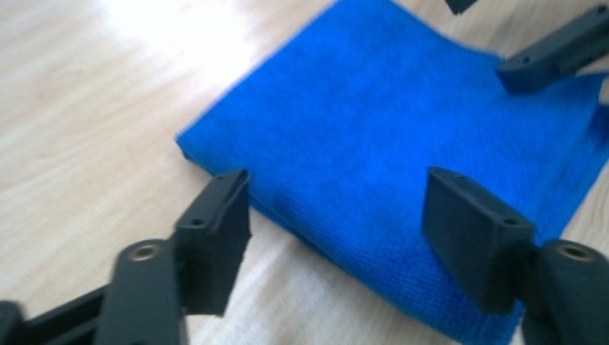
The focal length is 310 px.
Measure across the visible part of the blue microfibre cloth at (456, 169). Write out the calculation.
Actual size ≈ 15.0 cm
Endpoints: (262, 64), (562, 226)
Size in pixels = √((562 - 262)² + (226 - 64)²) = 341 px
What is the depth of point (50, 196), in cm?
16.1
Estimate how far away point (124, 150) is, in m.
0.174
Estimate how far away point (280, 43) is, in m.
0.217
